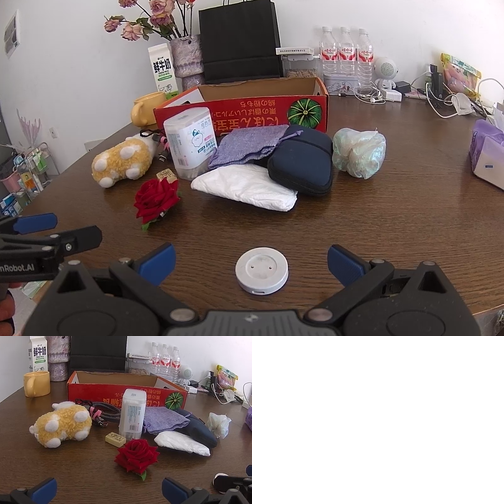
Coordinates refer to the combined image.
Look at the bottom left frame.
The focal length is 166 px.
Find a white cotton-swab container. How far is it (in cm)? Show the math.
Position in the image: (131, 413)
Edges: (121, 413), (144, 416)
Span in the image = √((144 − 121)² + (416 − 413)²) = 23 px
Physical span ≈ 4.0 cm
Depth = focal length × physical span ÷ span in the image = 166 × 4.0 ÷ 23 = 28.9 cm
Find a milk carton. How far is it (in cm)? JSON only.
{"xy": [38, 353], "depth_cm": 59.7}
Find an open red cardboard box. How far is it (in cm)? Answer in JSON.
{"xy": [88, 394], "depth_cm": 39.2}
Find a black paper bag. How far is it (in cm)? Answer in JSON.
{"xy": [99, 345], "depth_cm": 66.0}
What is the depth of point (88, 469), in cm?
23.1
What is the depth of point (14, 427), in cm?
32.1
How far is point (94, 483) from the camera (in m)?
0.209
